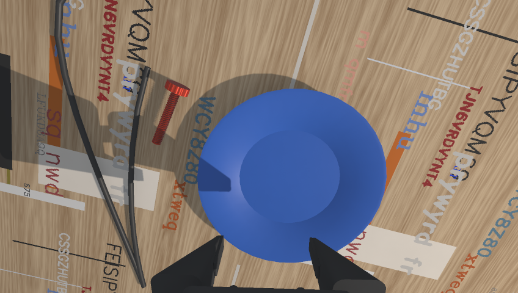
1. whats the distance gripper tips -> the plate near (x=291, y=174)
around 0.065 m
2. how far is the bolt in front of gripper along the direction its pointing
around 0.039 m
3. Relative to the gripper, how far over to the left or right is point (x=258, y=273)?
left by 0.008 m
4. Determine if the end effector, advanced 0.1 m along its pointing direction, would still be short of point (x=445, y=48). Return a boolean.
false
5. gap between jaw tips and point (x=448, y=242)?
around 0.195 m
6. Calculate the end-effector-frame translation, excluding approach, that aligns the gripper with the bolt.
left by 0.081 m / up by 0.097 m
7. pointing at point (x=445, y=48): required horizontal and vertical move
right by 0.143 m / up by 0.145 m
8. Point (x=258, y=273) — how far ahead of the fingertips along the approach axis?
around 0.053 m
